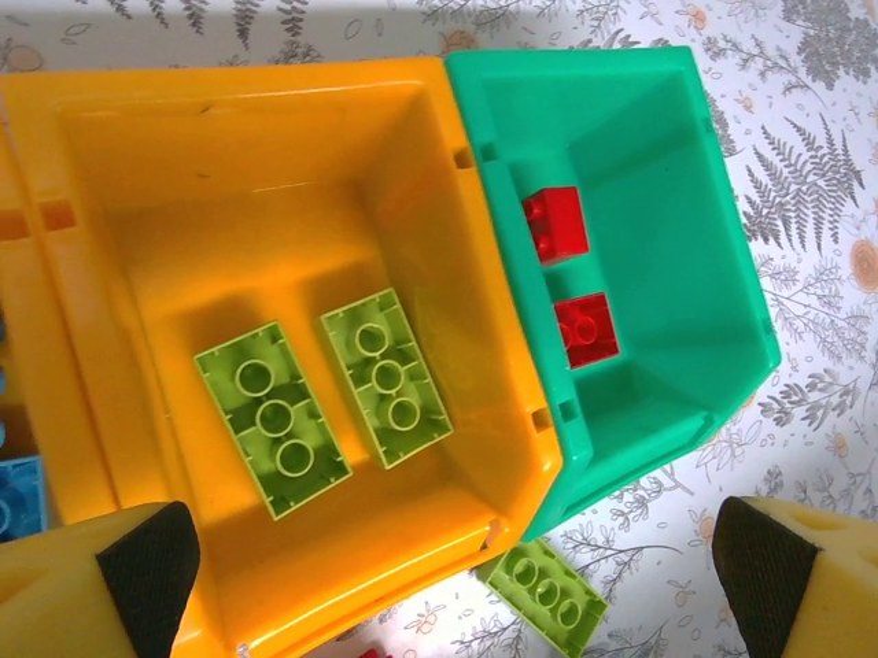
Which way must you shift to be aligned with the orange bin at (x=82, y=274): left or right?
=> Left.
gripper pushed 33 millimetres where it points... still short of the orange bin?
=> Yes.
